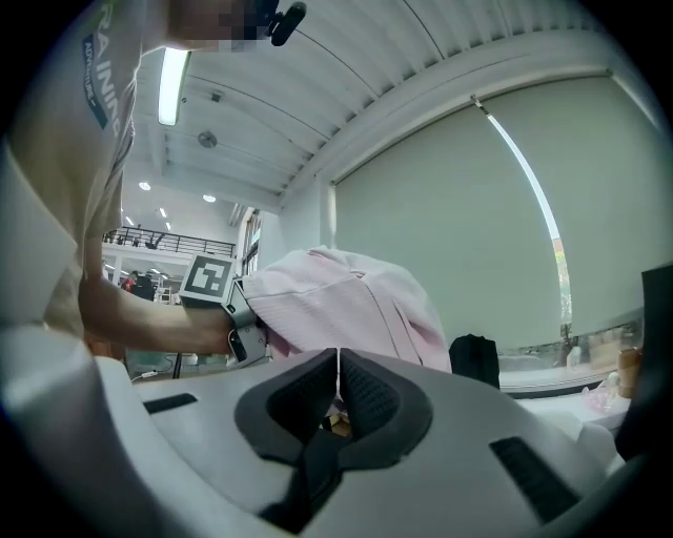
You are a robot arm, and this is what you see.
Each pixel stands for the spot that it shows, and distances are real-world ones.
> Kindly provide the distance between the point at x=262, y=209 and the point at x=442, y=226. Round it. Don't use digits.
two hundred seventy-four centimetres
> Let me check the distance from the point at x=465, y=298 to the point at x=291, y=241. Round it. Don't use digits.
two hundred six centimetres
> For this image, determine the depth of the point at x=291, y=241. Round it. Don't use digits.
two hundred eighteen centimetres
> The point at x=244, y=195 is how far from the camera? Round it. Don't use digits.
two hundred twenty-six centimetres
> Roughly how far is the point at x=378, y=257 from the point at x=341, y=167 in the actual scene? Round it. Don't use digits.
one hundred twenty-one centimetres
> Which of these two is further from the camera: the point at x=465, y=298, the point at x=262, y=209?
the point at x=262, y=209
